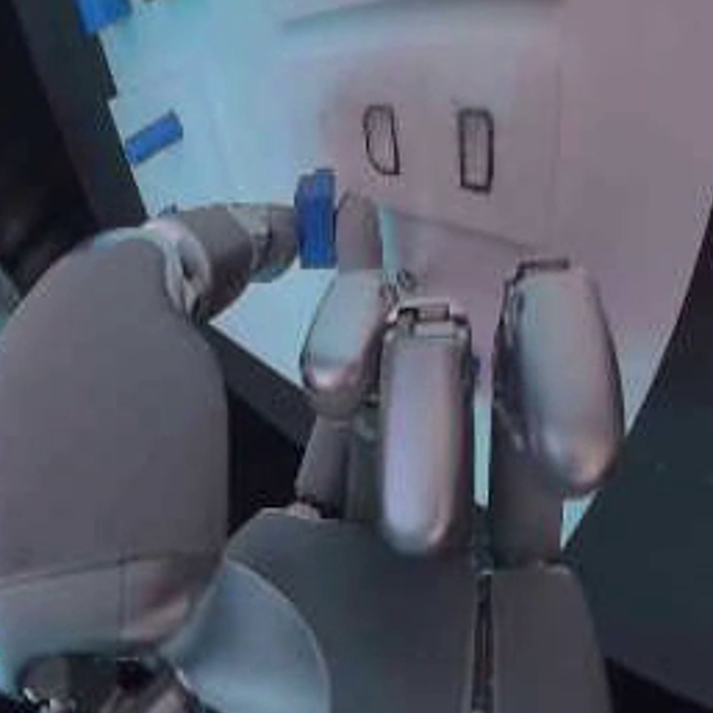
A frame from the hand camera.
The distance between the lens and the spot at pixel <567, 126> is 9.7 centimetres.
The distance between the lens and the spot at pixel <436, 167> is 12.8 centimetres.
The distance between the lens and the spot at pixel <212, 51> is 15.8 centimetres.
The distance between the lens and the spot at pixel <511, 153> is 11.0 centimetres.
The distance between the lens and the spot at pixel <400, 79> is 11.6 centimetres.
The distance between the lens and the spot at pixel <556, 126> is 9.8 centimetres.
